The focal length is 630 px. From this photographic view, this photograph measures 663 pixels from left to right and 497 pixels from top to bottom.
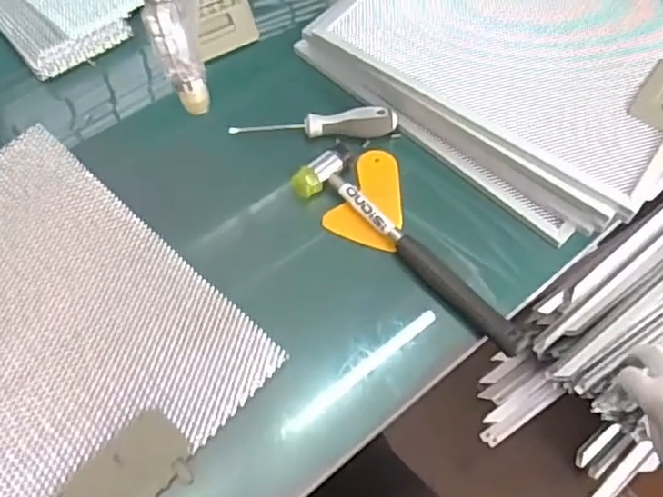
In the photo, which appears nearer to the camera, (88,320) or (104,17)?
(88,320)

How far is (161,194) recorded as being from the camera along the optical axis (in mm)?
1170

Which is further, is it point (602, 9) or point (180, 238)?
point (180, 238)

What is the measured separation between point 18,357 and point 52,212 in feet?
0.428

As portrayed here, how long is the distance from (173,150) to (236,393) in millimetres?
751

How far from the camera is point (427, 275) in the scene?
53.6 centimetres

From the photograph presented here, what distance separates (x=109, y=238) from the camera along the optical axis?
21.50 inches

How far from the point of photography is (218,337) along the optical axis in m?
0.506

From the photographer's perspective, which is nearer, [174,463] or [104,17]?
[174,463]

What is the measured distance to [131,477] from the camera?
0.454 meters

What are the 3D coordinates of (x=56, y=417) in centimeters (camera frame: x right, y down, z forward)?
(-20.6, 12.7, 48.1)

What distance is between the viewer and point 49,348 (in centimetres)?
50.4

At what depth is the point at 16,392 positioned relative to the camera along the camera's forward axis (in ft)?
1.598

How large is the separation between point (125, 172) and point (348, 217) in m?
0.687

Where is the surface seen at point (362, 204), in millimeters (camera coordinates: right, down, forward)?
(27, -39, 555)

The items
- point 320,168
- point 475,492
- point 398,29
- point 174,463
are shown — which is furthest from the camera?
point 475,492

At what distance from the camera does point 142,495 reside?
44.9 centimetres

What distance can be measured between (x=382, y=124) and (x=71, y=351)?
1.100ft

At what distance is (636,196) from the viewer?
0.533 meters

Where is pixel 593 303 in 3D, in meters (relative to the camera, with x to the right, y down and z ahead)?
(0.267, 0.056, 0.644)

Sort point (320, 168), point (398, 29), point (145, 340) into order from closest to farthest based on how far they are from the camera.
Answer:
point (145, 340) → point (320, 168) → point (398, 29)

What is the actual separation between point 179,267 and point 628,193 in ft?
1.255
